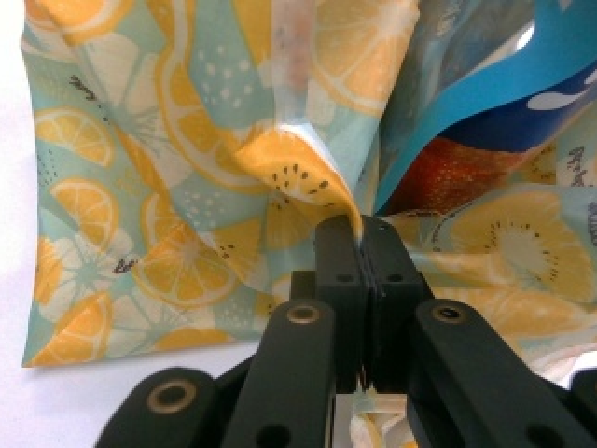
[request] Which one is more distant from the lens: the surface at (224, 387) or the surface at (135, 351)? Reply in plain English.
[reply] The surface at (135, 351), it's more distant.
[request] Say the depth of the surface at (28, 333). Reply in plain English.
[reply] 0.160 m.
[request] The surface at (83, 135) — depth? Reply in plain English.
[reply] It's 0.181 m away.
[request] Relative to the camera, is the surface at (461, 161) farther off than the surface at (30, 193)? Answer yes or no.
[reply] No.
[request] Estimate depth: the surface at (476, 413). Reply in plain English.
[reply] The surface at (476, 413) sits about 0.050 m away.
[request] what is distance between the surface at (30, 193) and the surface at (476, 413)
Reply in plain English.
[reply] My estimate is 0.201 m.
